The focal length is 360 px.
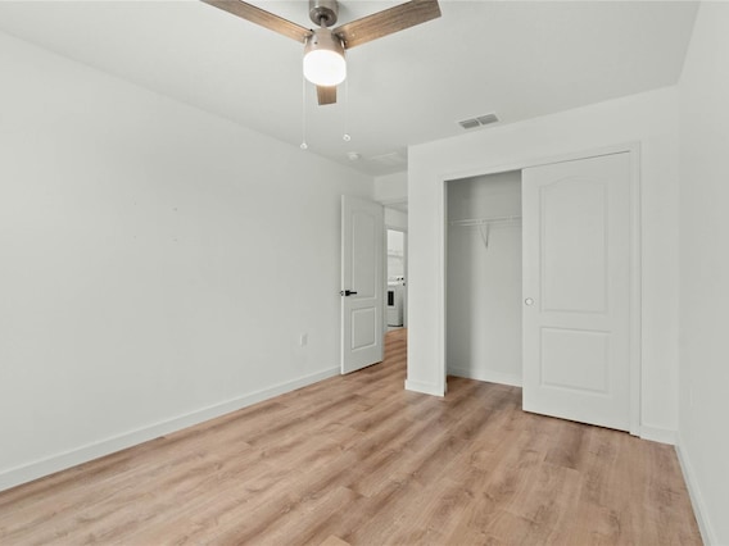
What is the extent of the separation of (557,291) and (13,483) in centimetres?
391

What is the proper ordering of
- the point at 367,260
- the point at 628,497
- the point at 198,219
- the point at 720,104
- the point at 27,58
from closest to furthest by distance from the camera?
1. the point at 720,104
2. the point at 628,497
3. the point at 27,58
4. the point at 198,219
5. the point at 367,260

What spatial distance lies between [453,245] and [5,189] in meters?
3.82

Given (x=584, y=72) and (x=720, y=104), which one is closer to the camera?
(x=720, y=104)

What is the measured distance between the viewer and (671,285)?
98.7 inches

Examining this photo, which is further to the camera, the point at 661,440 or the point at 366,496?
the point at 661,440

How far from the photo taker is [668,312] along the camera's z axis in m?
2.53

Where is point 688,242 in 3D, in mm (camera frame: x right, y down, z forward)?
(1963, -182, 2101)

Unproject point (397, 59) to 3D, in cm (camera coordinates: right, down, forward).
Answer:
(22, -138, 233)

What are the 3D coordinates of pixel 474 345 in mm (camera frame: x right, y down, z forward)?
(1286, 845, 4174)

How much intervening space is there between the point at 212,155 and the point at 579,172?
3.12 m

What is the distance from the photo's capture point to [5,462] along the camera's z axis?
2.20m

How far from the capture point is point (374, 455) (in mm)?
2466

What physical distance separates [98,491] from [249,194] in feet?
8.09

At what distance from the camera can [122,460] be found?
8.20 ft

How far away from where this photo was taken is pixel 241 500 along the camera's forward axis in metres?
2.02

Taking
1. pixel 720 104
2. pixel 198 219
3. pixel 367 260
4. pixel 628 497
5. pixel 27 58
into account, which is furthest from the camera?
pixel 367 260

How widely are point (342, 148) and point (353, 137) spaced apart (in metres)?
0.36

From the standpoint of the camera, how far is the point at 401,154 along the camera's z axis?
415 cm

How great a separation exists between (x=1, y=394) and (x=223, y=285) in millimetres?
1517

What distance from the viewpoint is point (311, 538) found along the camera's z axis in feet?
5.58

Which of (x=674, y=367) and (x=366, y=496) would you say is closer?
(x=366, y=496)

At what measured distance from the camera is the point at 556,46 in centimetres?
214
